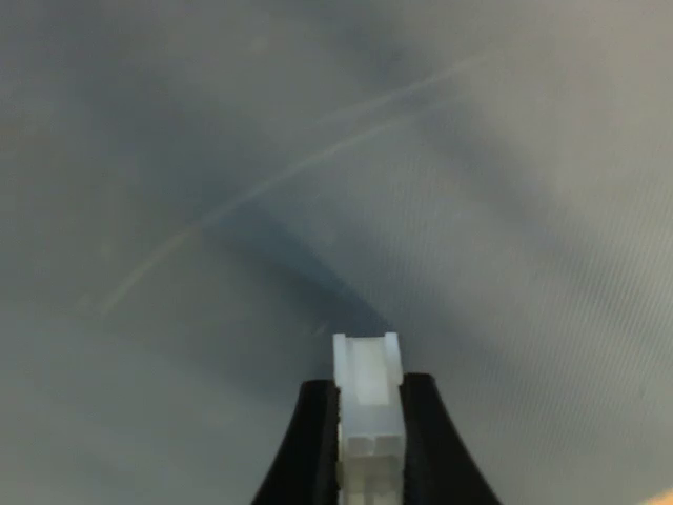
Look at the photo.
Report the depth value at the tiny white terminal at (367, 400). It's 102 millimetres away.
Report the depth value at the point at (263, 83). It's 100 millimetres away.
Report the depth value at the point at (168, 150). It's 107 millimetres away.
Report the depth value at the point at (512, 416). It's 132 millimetres away.
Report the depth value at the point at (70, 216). It's 114 millimetres away.
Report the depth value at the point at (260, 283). It's 119 millimetres away.
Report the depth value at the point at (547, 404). It's about 129 millimetres away.
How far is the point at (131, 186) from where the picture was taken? About 111 millimetres from the camera.
